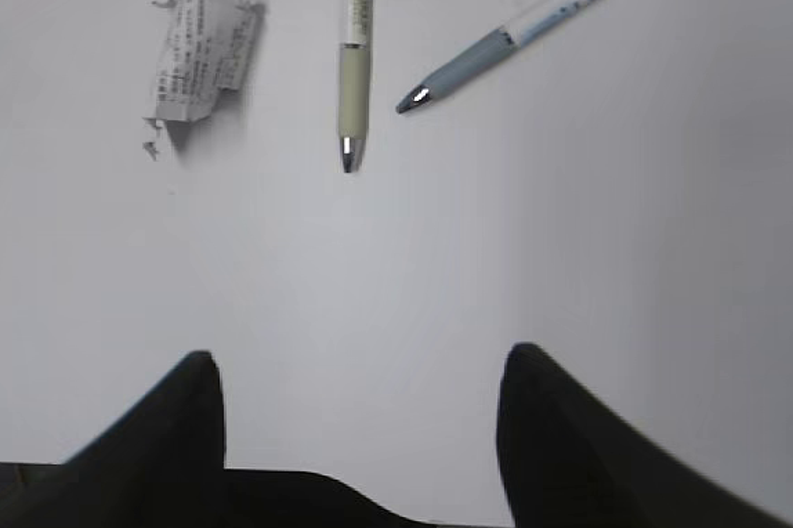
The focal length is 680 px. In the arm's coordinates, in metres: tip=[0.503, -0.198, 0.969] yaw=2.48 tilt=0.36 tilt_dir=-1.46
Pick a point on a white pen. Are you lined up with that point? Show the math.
White pen: at (355, 55)
Where the gripper would land: (459, 244)
Error right in the image ≈ -0.044 m
Error up in the image ≈ 0.079 m
Image right, in the arm's axes = (cos(yaw), sin(yaw)) = (cos(2.48), sin(2.48)) = (-0.789, 0.614)
Image up, in the arm's axes = (-sin(yaw), cos(yaw)) = (-0.614, -0.789)
Move = error right * image right + error up * image up = -0.044 * (-0.789, 0.614) + 0.079 * (-0.614, -0.789) = (-0.014, -0.089) m
Target = tip + move = (0.503, -0.198) + (-0.014, -0.089) = (0.489, -0.287) m
Distance to move = sqrt((-0.014)^2 + (-0.089)^2) = 0.090 m
Lined up (within 0.02 m)? 0.090 >= 0.02, so no
